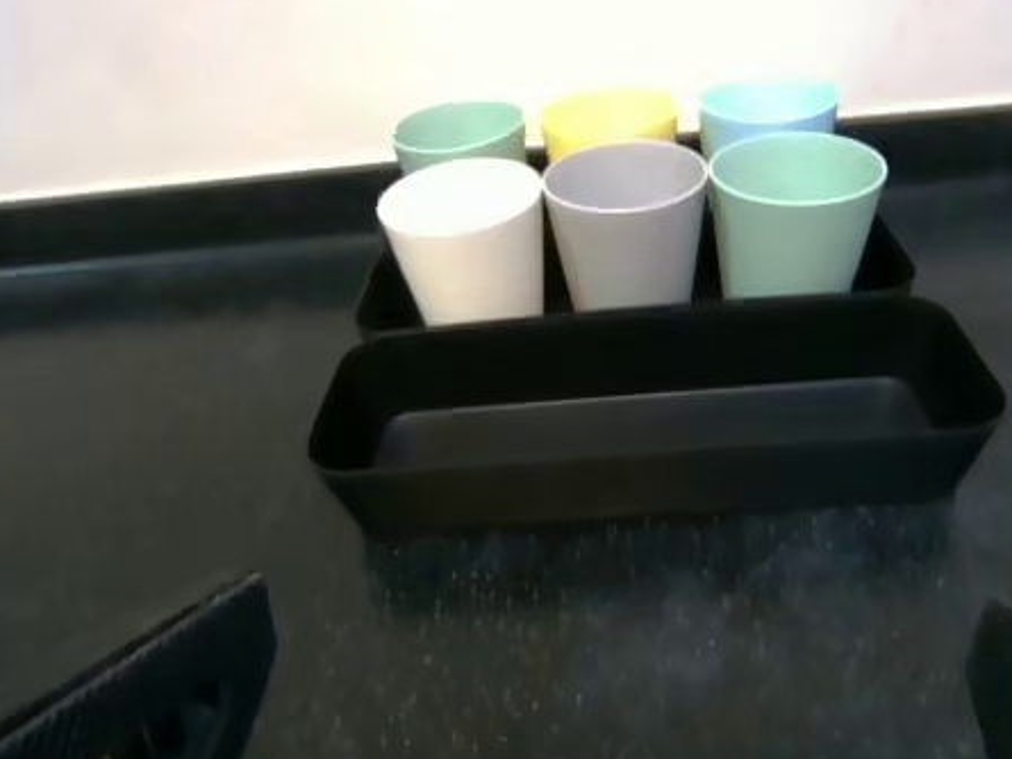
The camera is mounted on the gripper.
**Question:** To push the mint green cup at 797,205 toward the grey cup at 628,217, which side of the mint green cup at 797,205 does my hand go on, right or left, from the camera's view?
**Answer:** right

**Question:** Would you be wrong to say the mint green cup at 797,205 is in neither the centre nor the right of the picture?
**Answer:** yes

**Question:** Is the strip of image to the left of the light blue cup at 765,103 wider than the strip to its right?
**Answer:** yes

